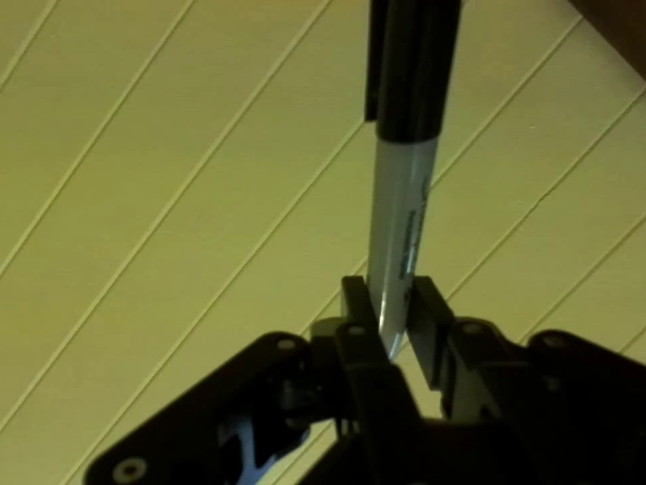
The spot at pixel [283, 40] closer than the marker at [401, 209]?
no

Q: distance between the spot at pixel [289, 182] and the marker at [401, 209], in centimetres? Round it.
29 centimetres

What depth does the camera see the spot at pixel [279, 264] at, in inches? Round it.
17 inches

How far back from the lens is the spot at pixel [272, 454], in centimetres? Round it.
12 centimetres

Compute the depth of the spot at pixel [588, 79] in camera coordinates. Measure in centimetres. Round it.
41 centimetres

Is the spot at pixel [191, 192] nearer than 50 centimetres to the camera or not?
yes

